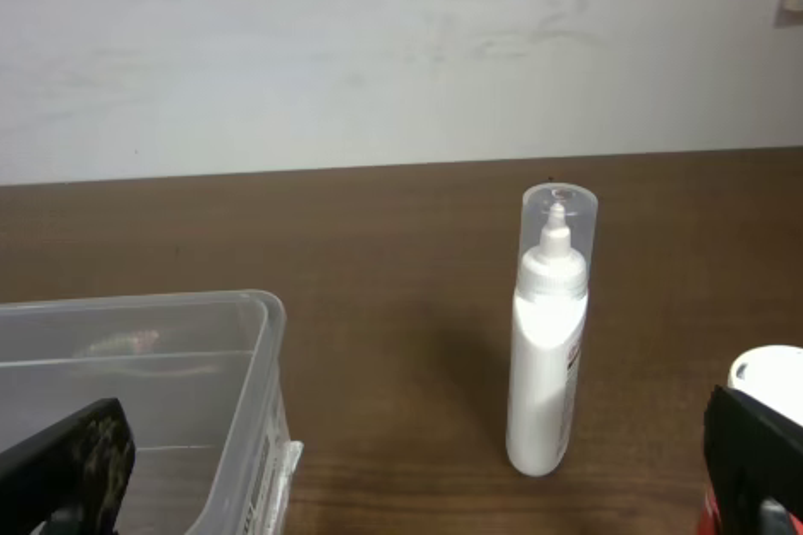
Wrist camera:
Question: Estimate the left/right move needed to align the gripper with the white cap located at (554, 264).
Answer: The left/right displacement of the white cap located at (554, 264) relative to the tool tip is 0.061 meters right.

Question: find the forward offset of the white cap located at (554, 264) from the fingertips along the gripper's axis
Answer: The axial distance from the jaws to the white cap located at (554, 264) is 0.116 meters.

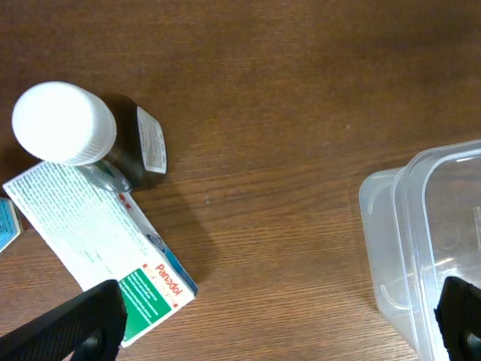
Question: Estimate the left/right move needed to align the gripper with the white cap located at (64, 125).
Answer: The left/right displacement of the white cap located at (64, 125) relative to the tool tip is 0.080 meters left.

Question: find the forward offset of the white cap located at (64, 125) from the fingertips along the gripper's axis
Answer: The axial distance from the jaws to the white cap located at (64, 125) is 0.044 meters.

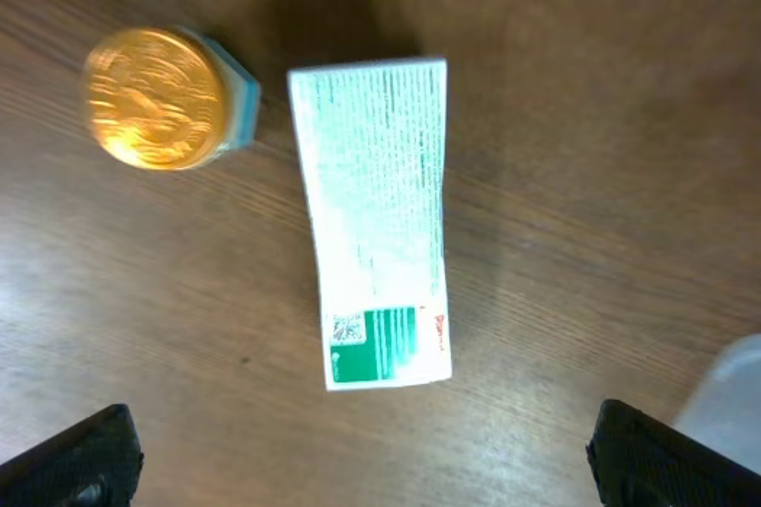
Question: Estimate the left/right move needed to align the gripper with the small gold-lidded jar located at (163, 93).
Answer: The left/right displacement of the small gold-lidded jar located at (163, 93) relative to the tool tip is 0.057 meters left.

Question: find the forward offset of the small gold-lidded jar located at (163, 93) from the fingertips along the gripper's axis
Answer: The axial distance from the jaws to the small gold-lidded jar located at (163, 93) is 0.068 meters.

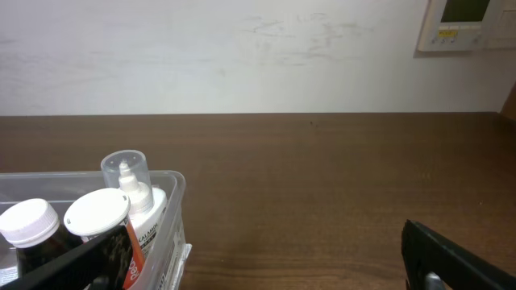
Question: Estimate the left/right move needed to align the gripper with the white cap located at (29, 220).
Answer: The left/right displacement of the white cap located at (29, 220) relative to the tool tip is 0.157 meters left.

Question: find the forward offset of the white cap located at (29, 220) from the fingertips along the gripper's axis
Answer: The axial distance from the jaws to the white cap located at (29, 220) is 0.069 meters.

